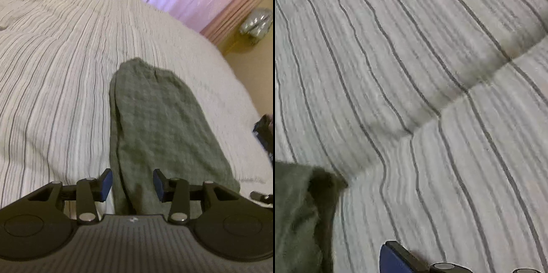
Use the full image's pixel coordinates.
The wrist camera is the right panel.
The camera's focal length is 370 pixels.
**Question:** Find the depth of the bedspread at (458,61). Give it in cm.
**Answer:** 20.3 centimetres

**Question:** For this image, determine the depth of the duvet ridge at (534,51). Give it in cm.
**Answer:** 18.2 centimetres

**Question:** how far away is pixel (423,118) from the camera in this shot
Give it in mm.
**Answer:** 203 millimetres

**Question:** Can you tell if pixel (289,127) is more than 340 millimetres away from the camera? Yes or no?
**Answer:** No

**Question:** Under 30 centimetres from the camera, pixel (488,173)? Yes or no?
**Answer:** Yes

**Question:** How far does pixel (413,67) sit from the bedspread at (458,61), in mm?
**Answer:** 29 millimetres

